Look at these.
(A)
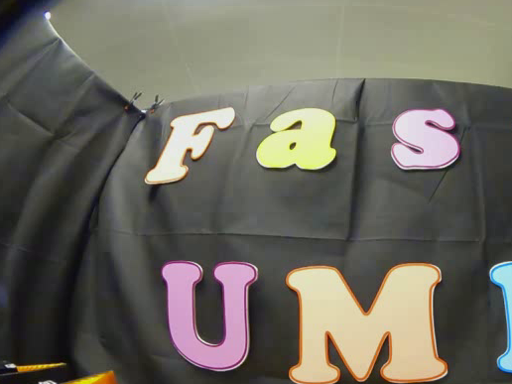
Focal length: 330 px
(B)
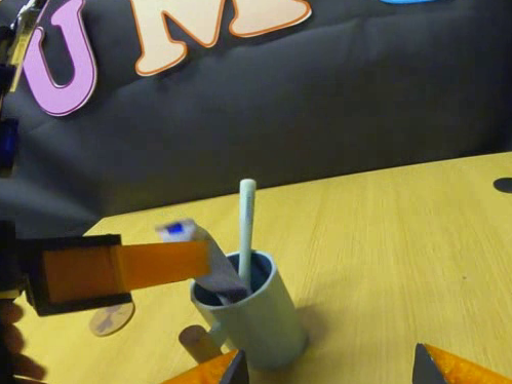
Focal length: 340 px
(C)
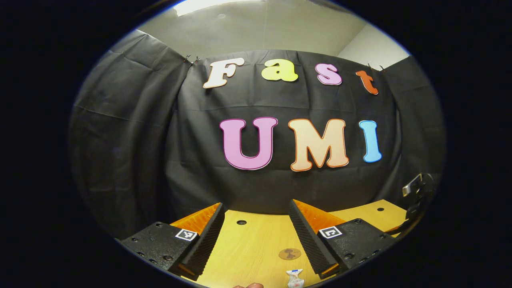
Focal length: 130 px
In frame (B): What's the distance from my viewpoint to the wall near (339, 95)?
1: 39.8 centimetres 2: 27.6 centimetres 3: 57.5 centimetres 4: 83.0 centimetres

3

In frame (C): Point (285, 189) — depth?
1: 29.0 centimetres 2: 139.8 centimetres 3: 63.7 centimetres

3

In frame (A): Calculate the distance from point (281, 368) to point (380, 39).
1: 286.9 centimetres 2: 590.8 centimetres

1

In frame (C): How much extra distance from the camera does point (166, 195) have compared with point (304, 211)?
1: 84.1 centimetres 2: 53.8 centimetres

2

